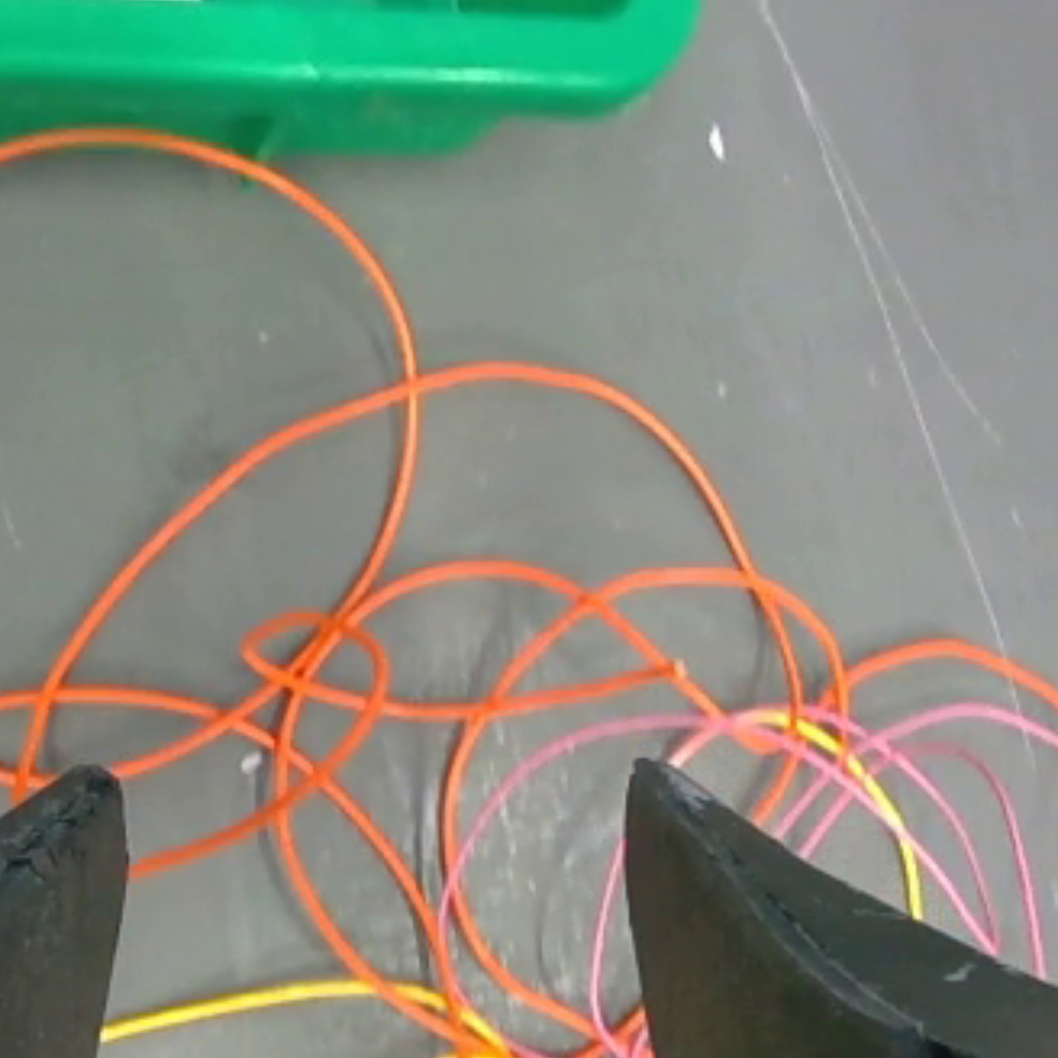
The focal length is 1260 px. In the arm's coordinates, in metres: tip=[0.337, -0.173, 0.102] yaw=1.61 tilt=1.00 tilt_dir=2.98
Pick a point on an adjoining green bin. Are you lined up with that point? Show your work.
Adjoining green bin: pixel (304, 53)
Where the gripper would land, going straight down: (240, 782)
Error right in the picture ≈ -0.004 m
Error up in the picture ≈ 0.101 m
Picture right, in the arm's axes = (cos(yaw), sin(yaw)) = (cos(1.61), sin(1.61)) = (-0.039, 0.999)
Picture up, in the arm's axes = (-sin(yaw), cos(yaw)) = (-0.999, -0.039)
Move = error right × picture right + error up × picture up = -0.004 × (-0.039, 0.999) + 0.101 × (-0.999, -0.039) = (-0.101, -0.008) m
Target = tip + move = (0.337, -0.173) + (-0.101, -0.008) = (0.236, -0.181) m
Length of the move = √((-0.101)² + (-0.008)²) = 0.101 m
Lined up (within 0.02 m)? 0.101 ≥ 0.02, so no
